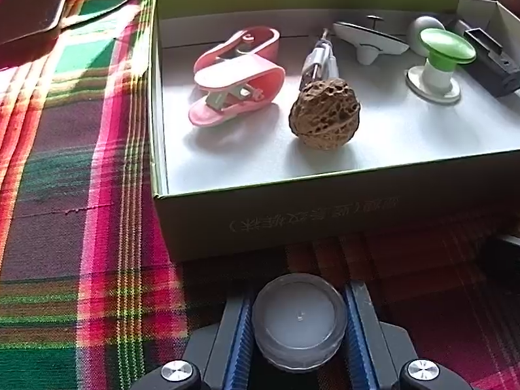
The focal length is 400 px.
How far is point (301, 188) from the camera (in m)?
0.120
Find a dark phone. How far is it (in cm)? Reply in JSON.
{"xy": [22, 31], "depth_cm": 21.4}
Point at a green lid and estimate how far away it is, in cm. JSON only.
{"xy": [447, 48], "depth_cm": 19.4}
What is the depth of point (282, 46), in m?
0.229
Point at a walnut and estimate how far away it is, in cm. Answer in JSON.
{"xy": [324, 113], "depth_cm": 15.9}
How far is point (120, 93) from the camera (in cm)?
19.4
